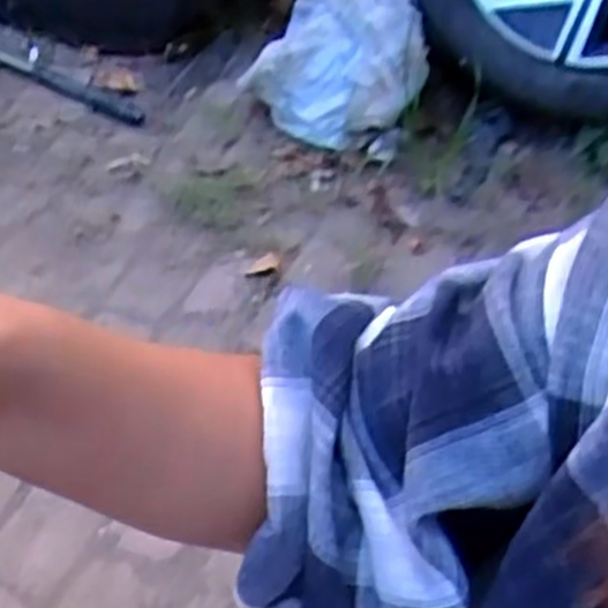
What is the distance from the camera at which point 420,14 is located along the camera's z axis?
151.0 cm

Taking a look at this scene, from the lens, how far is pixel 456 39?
1.543 metres

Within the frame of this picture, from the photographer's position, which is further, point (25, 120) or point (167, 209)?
point (25, 120)

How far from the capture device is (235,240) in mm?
1438

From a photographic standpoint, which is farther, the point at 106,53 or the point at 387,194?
the point at 106,53

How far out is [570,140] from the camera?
1.503 m

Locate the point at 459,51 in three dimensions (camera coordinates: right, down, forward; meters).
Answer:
(0.254, -0.413, 1.549)

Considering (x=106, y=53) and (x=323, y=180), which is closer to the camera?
(x=323, y=180)

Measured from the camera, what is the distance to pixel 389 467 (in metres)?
0.365

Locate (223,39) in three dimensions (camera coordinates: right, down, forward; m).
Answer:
(-0.156, -0.508, 1.792)

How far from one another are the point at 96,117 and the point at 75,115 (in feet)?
0.130

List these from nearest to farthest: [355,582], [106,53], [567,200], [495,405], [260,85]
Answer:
1. [495,405]
2. [355,582]
3. [567,200]
4. [260,85]
5. [106,53]

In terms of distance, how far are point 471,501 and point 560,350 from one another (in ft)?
0.205

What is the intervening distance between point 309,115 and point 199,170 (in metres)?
0.215

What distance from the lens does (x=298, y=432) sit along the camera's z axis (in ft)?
1.218

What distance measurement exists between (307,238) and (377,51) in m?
0.328

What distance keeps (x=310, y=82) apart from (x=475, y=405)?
52.87 inches

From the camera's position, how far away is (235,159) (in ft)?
5.142

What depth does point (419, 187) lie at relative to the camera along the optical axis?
1.542 meters

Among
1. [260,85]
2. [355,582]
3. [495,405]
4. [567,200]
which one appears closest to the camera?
[495,405]

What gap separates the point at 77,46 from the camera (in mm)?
1927

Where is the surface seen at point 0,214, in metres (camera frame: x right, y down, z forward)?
(-0.508, -0.151, 1.530)

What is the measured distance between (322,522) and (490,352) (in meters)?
0.097
